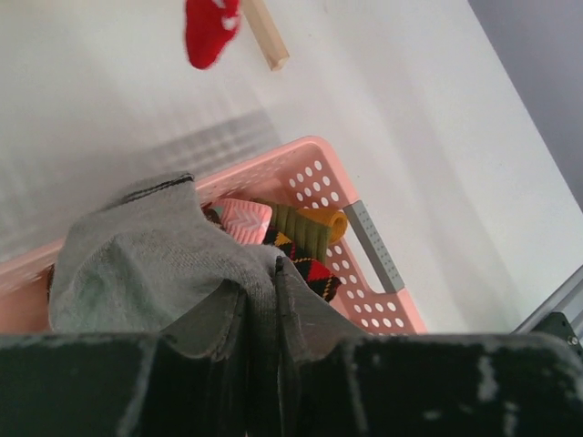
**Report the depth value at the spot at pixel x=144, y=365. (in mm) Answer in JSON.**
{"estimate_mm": 32}

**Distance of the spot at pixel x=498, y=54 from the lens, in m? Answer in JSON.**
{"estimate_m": 0.624}

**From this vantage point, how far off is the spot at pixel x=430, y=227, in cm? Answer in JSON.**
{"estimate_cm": 45.4}

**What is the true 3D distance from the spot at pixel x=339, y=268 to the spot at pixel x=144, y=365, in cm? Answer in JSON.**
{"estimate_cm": 33.5}

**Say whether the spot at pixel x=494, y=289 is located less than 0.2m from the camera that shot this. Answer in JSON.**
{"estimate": false}

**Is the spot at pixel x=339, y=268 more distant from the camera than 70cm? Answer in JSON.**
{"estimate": false}

